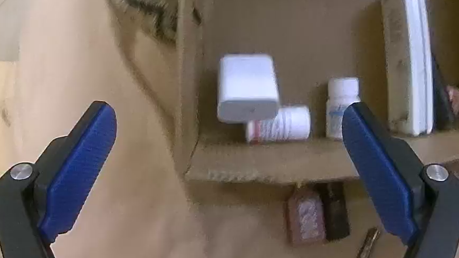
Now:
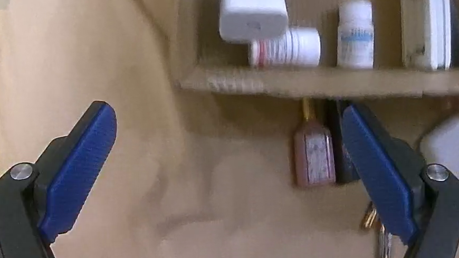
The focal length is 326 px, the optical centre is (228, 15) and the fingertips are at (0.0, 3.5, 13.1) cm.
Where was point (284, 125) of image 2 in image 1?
[279, 193]
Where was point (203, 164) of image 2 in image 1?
[206, 228]
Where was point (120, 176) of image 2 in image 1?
[131, 238]
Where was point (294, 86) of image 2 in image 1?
[284, 171]
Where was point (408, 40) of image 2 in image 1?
[393, 107]
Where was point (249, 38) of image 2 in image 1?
[245, 119]
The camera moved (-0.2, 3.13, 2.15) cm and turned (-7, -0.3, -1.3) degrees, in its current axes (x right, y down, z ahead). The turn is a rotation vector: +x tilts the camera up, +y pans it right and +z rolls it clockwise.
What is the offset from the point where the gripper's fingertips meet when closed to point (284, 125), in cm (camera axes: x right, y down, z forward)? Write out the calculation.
In image 1: (279, 193)
Lens distortion: too large to triangulate
Estimated depth ≈ 21.2 cm
Right of the camera ≈ 3.8 cm
Down from the camera ≈ 7.6 cm
Offset = (right, down, depth) - fingertips = (3.8, 7.6, 21.2) - (0.0, 3.5, 13.1) = (3.8, 4.1, 8.1) cm
Between the fingers? no
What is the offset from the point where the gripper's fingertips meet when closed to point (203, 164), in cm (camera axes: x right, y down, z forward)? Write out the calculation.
In image 1: (206, 228)
Lens distortion: too large to triangulate
Estimated depth ≈ 20.0 cm
Right of the camera ≈ -1.7 cm
Down from the camera ≈ 9.9 cm
Offset = (right, down, depth) - fingertips = (-1.7, 9.9, 20.0) - (0.0, 3.5, 13.1) = (-1.7, 6.4, 6.9) cm
Between the fingers? no
